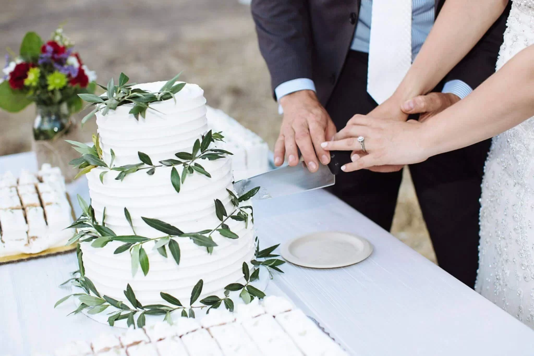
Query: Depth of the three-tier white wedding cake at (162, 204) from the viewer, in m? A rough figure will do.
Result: 1.1 m
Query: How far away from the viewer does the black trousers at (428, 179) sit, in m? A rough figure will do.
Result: 1.8 m
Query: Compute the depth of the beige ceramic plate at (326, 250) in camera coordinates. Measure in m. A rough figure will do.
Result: 1.4 m
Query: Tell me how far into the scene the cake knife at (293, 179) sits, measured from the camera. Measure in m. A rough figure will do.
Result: 1.5 m
